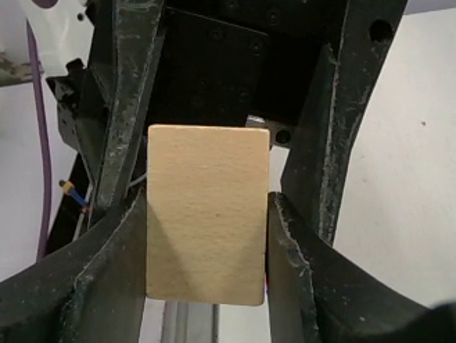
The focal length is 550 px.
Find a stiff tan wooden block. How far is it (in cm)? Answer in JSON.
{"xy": [208, 171], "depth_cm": 13.3}
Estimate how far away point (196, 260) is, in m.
0.135
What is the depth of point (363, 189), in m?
0.494
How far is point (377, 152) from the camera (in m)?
0.532
